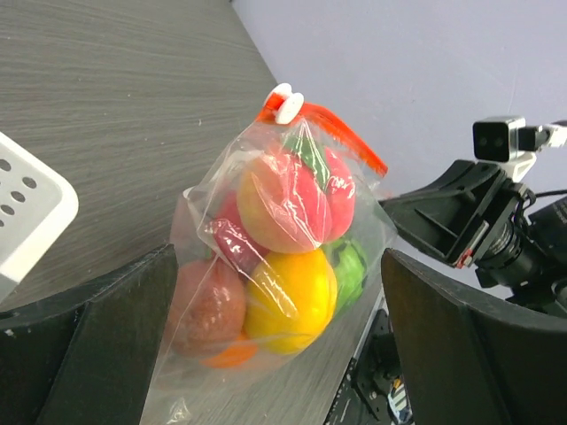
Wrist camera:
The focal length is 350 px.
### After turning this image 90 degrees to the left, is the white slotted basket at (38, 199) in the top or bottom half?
bottom

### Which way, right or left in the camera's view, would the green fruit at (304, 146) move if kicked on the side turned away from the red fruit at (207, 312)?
left

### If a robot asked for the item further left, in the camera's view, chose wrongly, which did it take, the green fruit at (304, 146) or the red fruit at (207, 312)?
the green fruit

